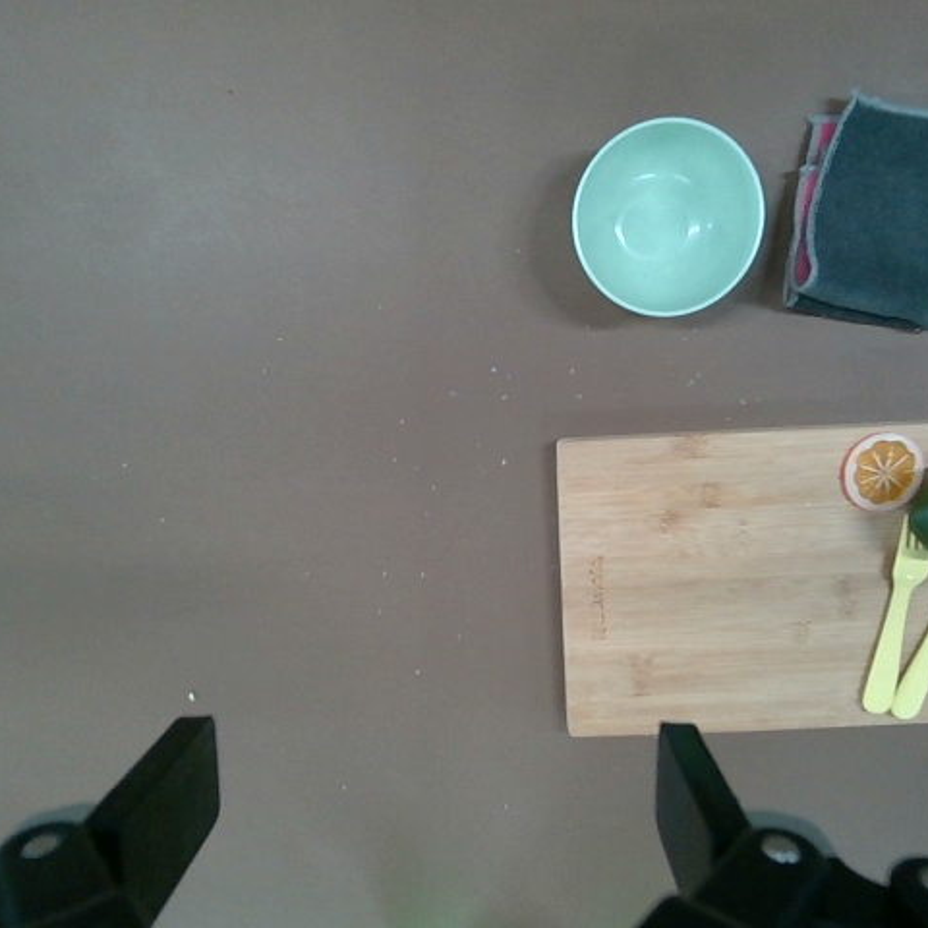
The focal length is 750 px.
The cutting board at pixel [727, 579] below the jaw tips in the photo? No
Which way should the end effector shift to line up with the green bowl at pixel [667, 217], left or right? right
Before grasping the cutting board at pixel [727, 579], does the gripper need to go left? No
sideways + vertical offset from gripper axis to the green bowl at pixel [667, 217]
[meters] right: 0.132, up: 0.188
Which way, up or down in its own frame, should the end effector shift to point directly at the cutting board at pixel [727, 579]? down
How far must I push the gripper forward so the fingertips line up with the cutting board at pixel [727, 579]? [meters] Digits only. 0.385
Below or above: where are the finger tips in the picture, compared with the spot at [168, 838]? Above
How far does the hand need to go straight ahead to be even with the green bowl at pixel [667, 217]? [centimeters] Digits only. 36.4
